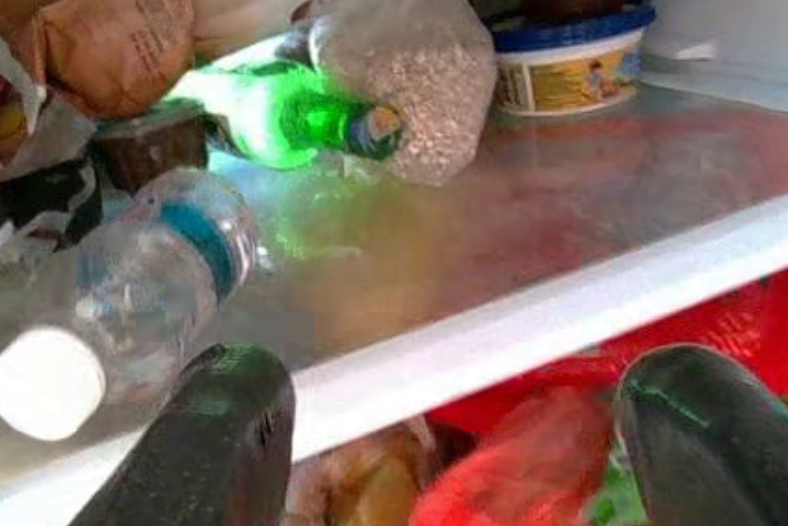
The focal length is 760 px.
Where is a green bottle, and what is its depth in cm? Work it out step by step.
Location: (277, 110)
Opposite edges: (263, 165), (305, 67)
Apparent size = sqrt((305 - 263)^2 + (165 - 67)^2) = 107 px
Real size ≈ 6.2 cm
Distance = focal length * real size / apparent size = 760 * 6.2 / 107 = 44.0 cm
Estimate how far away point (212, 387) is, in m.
0.09
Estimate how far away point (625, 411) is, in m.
0.10
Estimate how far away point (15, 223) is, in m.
0.38
